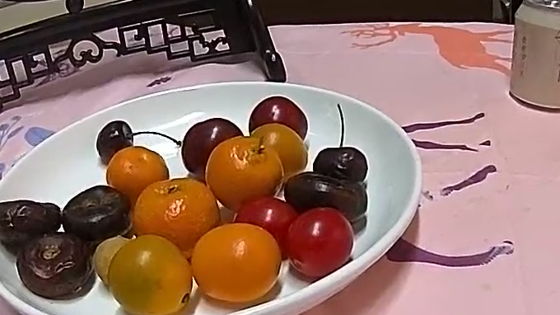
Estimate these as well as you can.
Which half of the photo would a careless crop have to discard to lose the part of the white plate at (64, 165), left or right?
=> left
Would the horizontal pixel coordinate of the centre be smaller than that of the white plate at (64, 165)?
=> no
